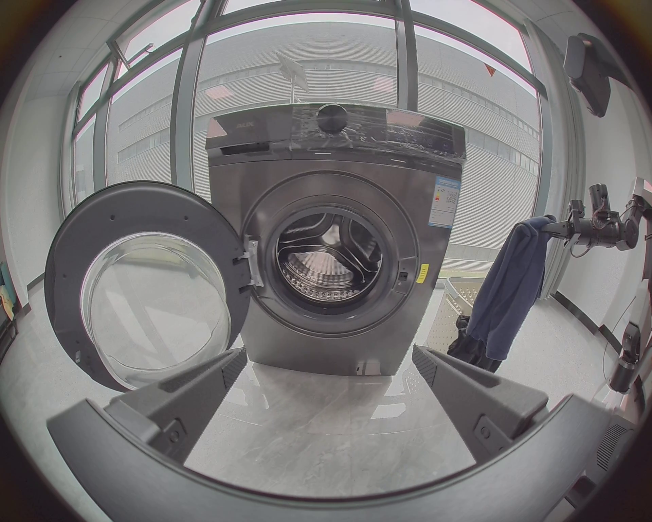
the washing machine at [340, 225] or point [458, 224] farther away ... point [458, 224]
distance the washing machine at [340, 225] to point [307, 359] (mm) ... 502
point [306, 255] depth value (mm) ... 742
